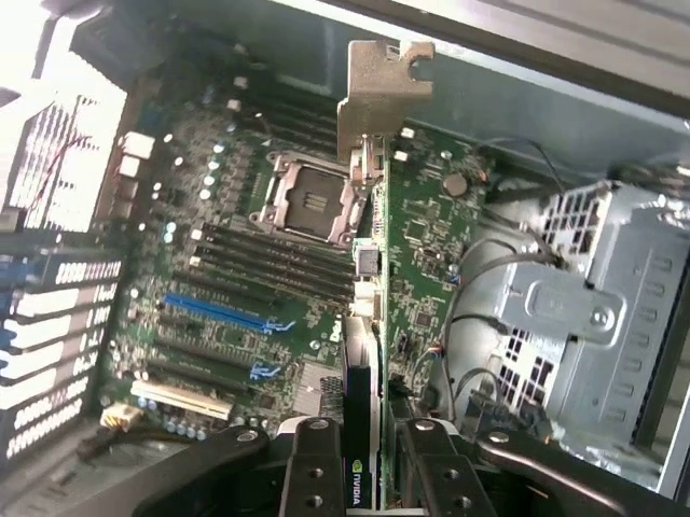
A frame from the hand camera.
What width must the gripper clear to close on the processor socket located at 313,204?
Answer: 8.4 cm
Looking at this photo, what's the depth of the processor socket located at 313,204?
Answer: 37.3 cm
